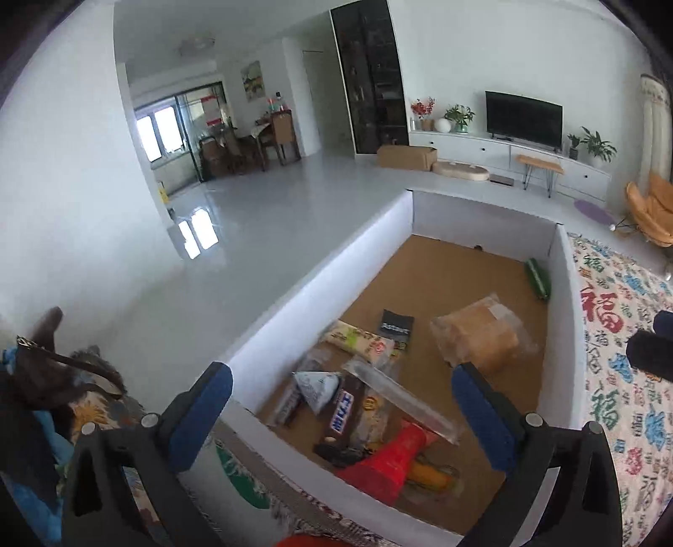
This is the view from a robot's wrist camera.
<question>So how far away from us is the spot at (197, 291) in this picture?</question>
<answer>148.7cm</answer>
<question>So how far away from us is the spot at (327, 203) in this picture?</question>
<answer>216.3cm</answer>
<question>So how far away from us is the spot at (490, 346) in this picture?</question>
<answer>23.9cm</answer>
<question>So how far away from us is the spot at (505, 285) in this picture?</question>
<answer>36.1cm</answer>
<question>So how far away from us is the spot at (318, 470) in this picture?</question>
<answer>13.9cm</answer>
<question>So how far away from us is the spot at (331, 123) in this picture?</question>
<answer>365.6cm</answer>
